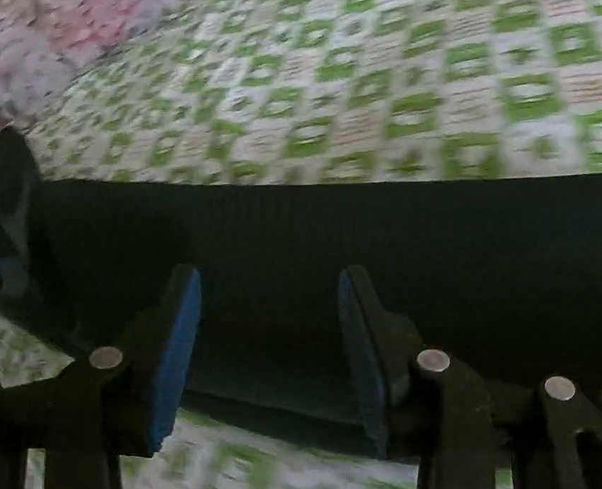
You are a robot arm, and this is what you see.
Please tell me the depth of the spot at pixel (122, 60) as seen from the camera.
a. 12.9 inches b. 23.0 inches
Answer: b. 23.0 inches
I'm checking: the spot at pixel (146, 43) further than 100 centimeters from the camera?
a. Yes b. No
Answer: b. No
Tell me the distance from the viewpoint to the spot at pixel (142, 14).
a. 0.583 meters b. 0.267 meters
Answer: a. 0.583 meters
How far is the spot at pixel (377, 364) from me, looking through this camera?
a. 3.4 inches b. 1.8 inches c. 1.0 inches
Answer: a. 3.4 inches
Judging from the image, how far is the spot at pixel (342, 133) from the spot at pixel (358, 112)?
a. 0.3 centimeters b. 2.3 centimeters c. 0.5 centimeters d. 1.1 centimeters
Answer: b. 2.3 centimeters
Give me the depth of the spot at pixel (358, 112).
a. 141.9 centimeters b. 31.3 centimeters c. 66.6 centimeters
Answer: b. 31.3 centimeters
